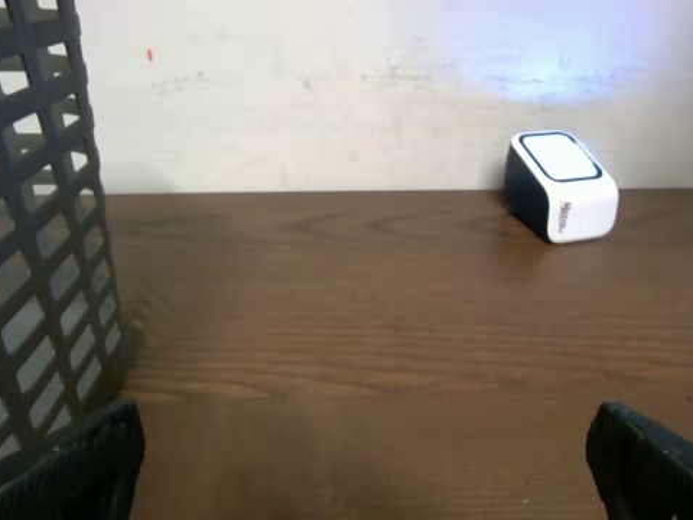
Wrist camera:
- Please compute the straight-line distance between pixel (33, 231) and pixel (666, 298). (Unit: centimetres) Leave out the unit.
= 48.0
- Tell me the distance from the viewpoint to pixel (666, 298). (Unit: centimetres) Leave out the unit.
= 41.4
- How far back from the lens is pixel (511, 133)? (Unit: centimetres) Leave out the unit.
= 59.8
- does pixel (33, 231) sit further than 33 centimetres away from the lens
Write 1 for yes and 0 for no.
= 0
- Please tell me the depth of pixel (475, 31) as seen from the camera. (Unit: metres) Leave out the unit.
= 0.533
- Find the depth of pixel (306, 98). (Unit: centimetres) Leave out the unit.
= 56.8
